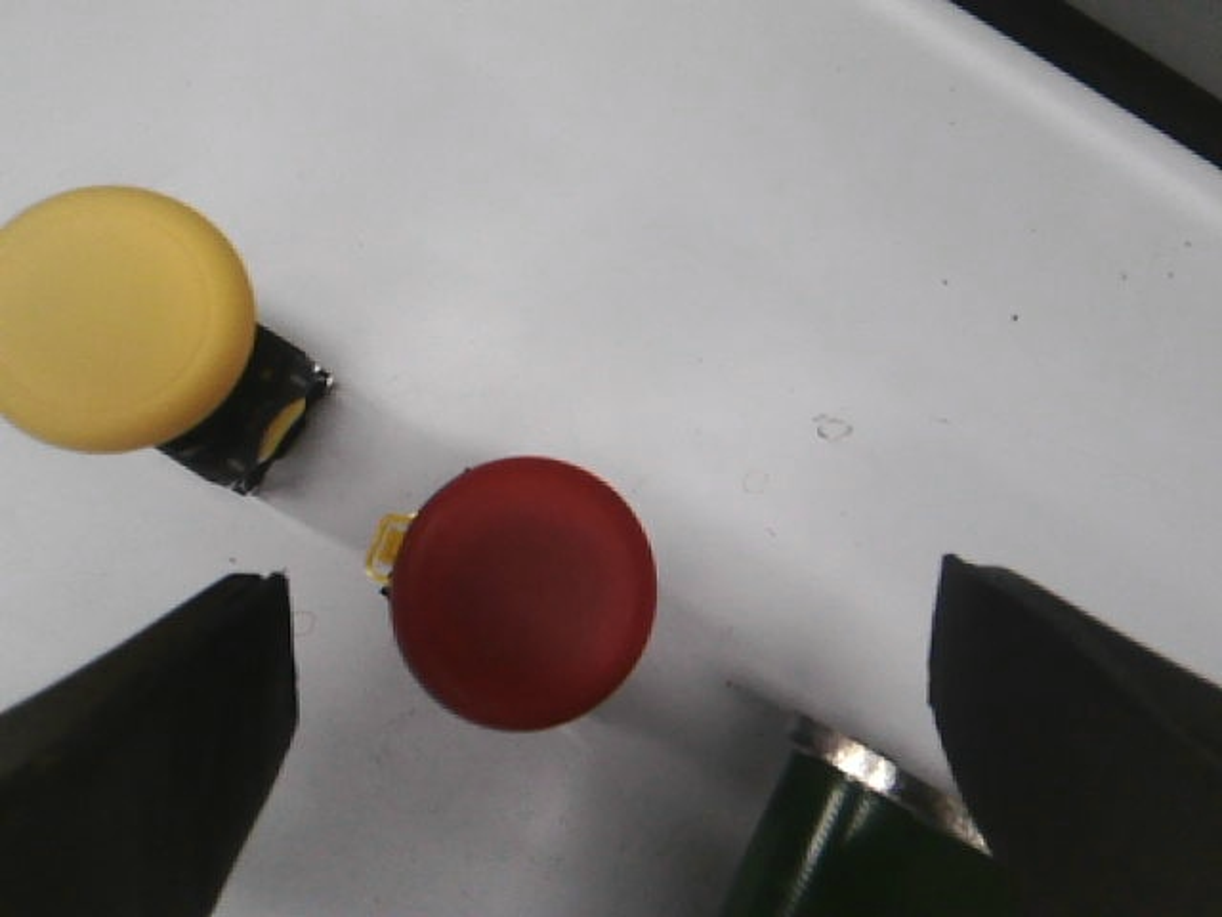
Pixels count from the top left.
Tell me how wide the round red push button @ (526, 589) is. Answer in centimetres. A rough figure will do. 4 centimeters
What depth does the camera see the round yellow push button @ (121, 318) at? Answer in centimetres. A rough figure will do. 13 centimeters
